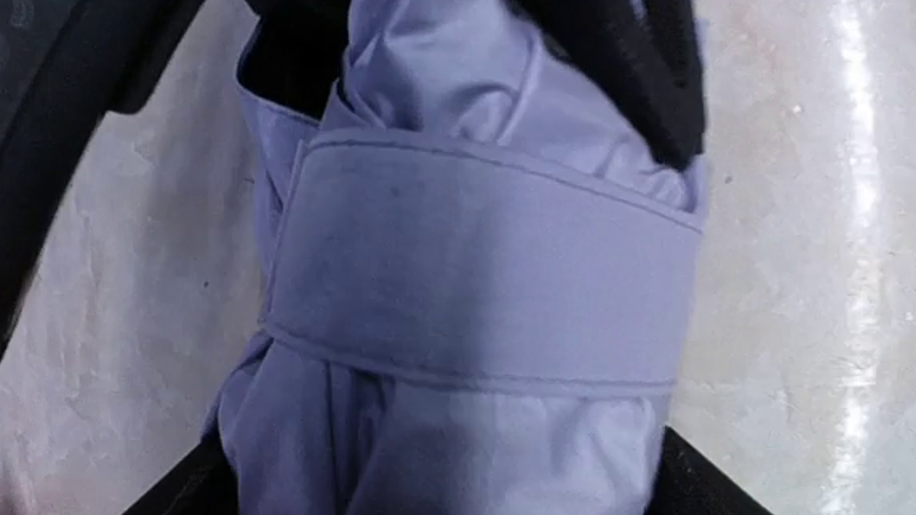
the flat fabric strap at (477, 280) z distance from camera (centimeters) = 6.8
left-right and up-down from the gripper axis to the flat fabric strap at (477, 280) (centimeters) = right by 0.4 and up by 4.7
